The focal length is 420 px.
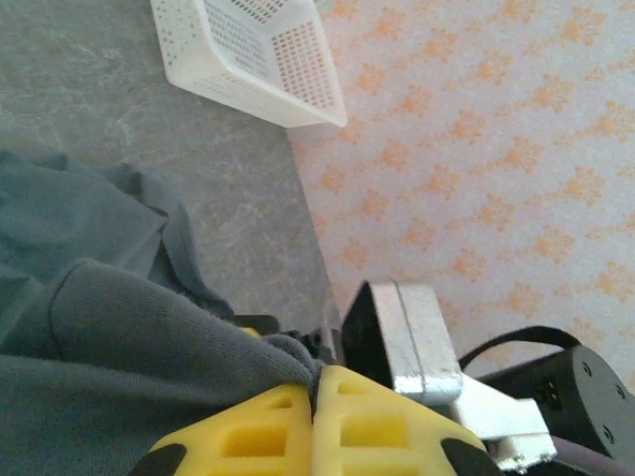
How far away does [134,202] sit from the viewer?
339 mm

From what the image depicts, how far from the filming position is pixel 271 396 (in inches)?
3.14

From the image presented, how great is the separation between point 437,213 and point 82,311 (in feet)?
2.161

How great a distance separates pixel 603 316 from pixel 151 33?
28.42 inches

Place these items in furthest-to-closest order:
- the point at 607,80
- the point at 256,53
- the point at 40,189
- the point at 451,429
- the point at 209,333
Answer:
the point at 256,53 → the point at 607,80 → the point at 40,189 → the point at 209,333 → the point at 451,429

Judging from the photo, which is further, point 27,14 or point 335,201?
point 335,201

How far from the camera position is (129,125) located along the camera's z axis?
17.43 inches

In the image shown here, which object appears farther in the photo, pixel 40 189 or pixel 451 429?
pixel 40 189

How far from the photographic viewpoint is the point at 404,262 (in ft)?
2.403

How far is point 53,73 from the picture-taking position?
38.1 centimetres

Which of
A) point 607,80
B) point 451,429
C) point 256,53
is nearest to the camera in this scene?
point 451,429

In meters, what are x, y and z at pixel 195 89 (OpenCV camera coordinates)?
(-0.154, -0.188, 0.528)

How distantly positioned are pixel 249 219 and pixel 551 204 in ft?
1.455

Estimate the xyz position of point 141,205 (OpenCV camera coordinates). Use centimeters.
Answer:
(-14.5, -2.7, 34.3)

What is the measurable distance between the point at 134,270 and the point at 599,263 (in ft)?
2.007

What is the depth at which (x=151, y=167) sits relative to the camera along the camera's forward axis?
17.91 inches

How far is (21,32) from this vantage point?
0.366 metres

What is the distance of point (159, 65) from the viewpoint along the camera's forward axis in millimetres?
508

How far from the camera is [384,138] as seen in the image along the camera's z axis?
0.732 m

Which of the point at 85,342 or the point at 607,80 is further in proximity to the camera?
the point at 607,80

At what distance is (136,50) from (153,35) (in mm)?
47

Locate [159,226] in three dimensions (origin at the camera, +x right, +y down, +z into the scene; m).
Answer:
(-0.134, -0.010, 0.354)

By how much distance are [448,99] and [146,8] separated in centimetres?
46.0
